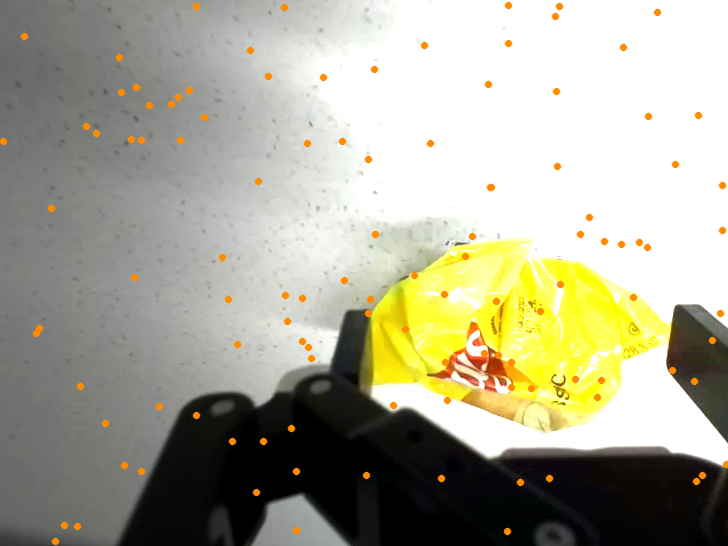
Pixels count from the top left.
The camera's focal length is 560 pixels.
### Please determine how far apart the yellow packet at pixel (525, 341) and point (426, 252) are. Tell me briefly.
roughly 6.5 cm

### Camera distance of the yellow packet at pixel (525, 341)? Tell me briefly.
Close to 26.3 cm.

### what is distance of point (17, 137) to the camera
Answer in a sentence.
I'd say 27.7 cm.

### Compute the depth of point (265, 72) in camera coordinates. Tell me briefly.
Estimated at 23.8 cm.

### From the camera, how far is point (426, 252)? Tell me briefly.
27.8 cm or so.

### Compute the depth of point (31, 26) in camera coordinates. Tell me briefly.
Maybe 24.2 cm.

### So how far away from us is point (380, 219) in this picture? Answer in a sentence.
It's roughly 27.1 cm from the lens.

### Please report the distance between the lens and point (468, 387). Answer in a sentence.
Its depth is about 27.4 cm.

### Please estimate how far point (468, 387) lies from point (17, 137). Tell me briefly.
Around 24.5 cm.

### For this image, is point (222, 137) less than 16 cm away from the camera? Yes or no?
no

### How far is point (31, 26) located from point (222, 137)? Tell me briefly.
~8.4 cm

